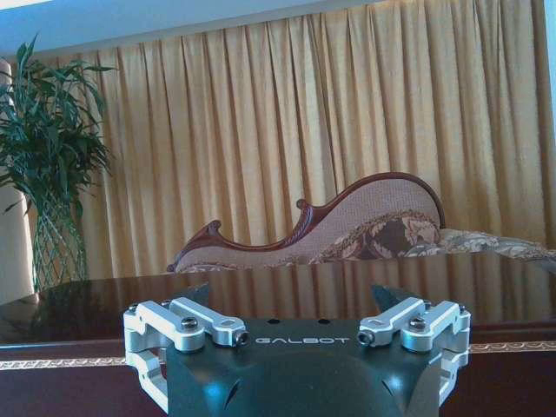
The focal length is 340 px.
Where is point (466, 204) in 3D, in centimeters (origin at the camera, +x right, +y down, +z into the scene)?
(139.3, -4.6, 244.9)

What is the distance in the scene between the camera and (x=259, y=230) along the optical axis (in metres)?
2.62

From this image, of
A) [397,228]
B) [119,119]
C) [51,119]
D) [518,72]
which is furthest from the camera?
[119,119]

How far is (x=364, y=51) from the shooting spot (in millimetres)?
2505

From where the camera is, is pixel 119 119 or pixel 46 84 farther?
pixel 119 119

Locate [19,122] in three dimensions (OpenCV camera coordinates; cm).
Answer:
(-147.4, -51.5, 194.9)

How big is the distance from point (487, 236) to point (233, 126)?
1.86m

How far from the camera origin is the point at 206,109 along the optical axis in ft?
8.68

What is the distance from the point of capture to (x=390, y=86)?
2486mm

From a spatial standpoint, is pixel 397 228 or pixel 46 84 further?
pixel 46 84

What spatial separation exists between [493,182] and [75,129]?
2796 mm

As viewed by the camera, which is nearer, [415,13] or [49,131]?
[49,131]

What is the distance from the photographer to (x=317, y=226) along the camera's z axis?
204.2 cm

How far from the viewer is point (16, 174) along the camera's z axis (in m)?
2.00

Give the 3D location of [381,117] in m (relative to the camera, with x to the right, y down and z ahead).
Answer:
(0.785, -0.683, 2.482)

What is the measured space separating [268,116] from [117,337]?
7.389ft

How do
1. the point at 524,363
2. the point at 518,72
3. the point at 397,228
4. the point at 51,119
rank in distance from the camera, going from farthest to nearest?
the point at 518,72 > the point at 51,119 > the point at 397,228 > the point at 524,363

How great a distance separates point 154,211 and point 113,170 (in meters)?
0.47

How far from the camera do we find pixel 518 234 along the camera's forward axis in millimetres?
2380

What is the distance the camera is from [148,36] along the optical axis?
2612mm

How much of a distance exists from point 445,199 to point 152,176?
2238mm

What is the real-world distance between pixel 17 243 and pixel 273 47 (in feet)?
8.40

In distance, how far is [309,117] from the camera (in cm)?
250.6
